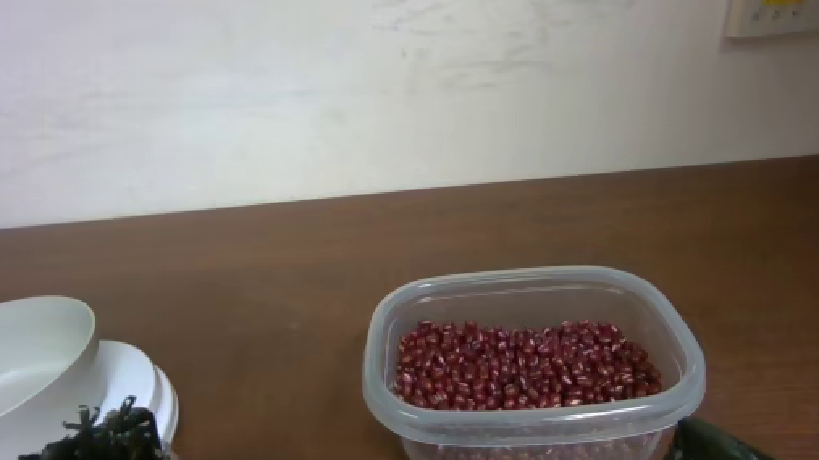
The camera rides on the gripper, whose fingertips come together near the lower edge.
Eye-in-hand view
[request] Is the gripper's aim off the bowl at 554,449 by no more than 0.05 m?
[reply] No.
[request] what's the forward distance to the bowl at 554,449 from the fingertips along the tool axis
(in m)
[reply] Roughly 0.106 m.
